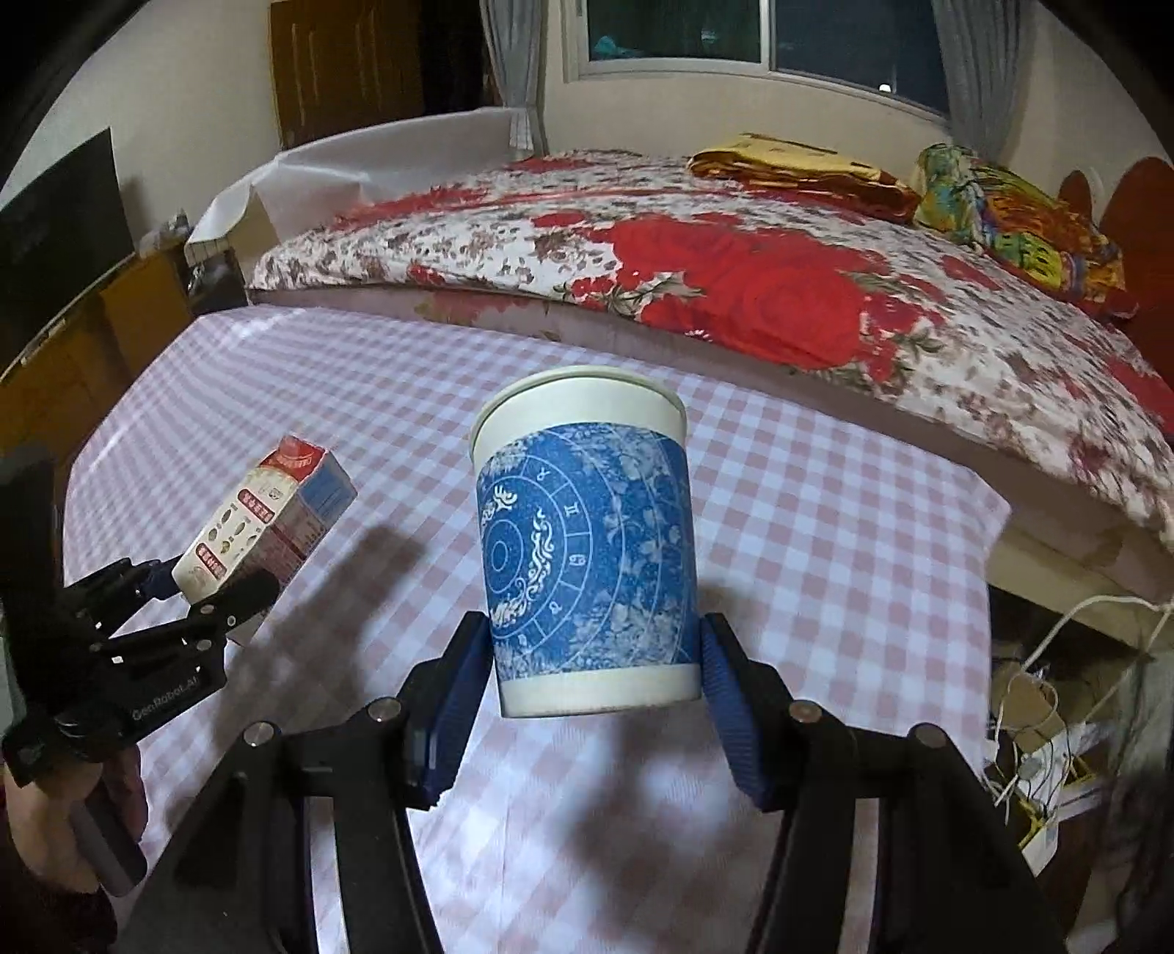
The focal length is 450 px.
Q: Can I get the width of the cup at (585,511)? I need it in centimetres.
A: 5.4
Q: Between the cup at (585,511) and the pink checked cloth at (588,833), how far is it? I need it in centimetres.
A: 15.0
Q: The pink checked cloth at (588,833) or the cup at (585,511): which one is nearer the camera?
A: cup
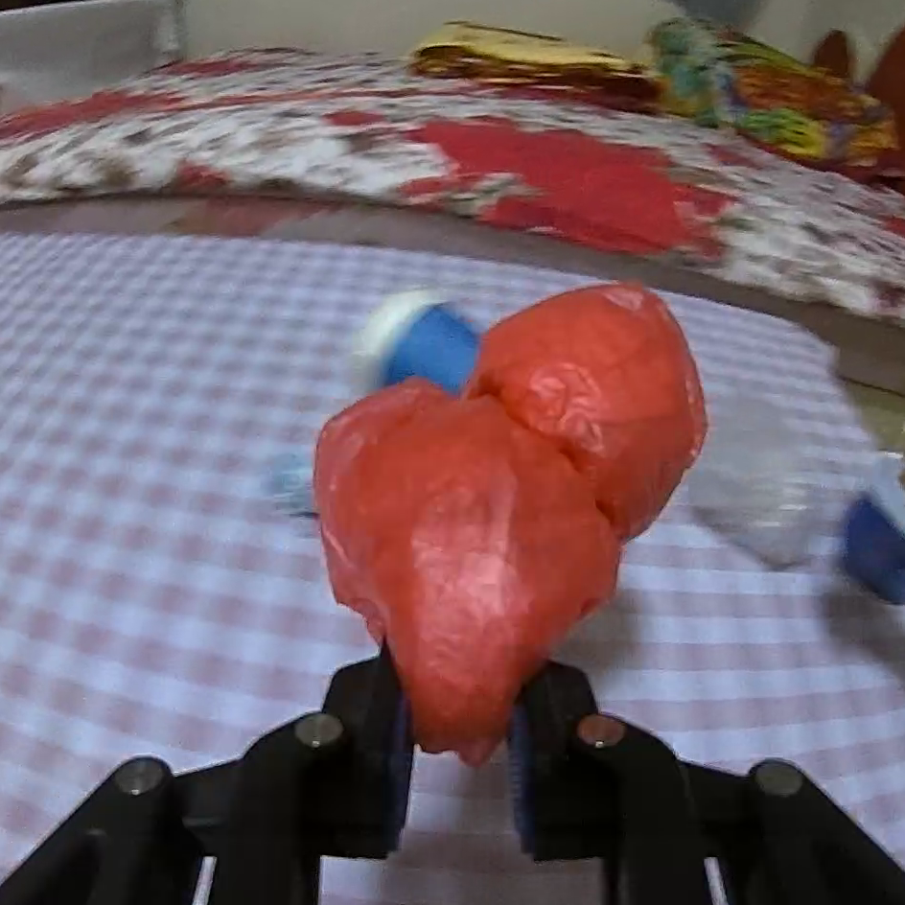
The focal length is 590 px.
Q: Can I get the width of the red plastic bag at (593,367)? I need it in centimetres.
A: 4.7
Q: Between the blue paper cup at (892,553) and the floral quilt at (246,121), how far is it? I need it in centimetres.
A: 66.5
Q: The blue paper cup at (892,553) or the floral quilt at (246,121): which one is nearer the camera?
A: blue paper cup
